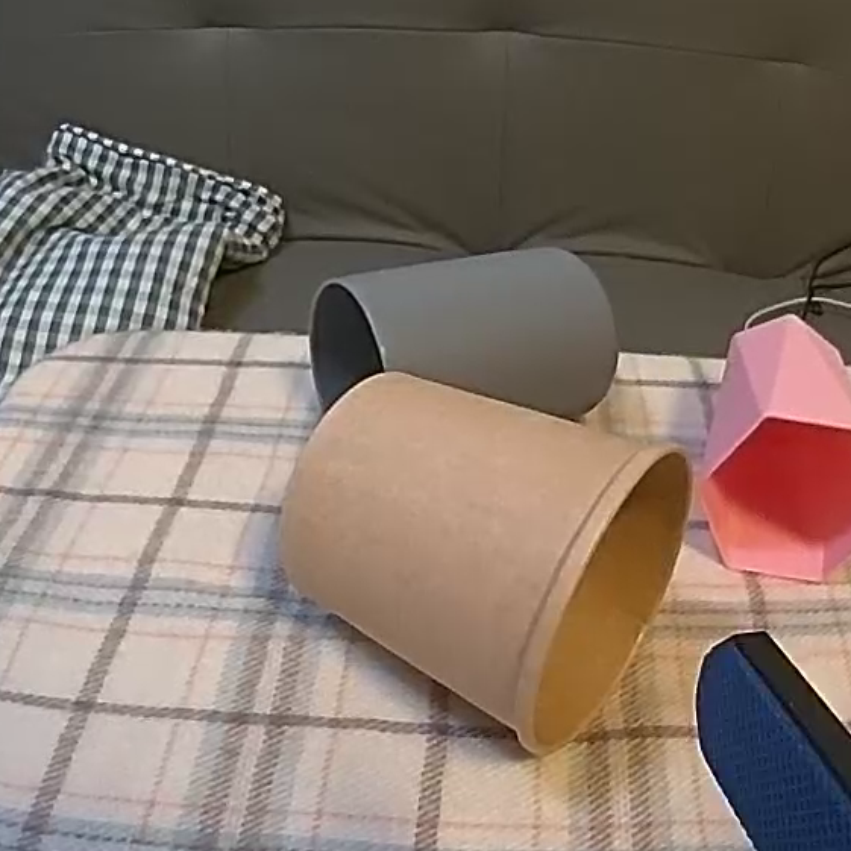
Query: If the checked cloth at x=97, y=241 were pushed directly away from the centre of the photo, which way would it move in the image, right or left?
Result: Left
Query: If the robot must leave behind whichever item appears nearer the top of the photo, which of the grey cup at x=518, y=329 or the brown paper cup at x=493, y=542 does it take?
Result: The brown paper cup
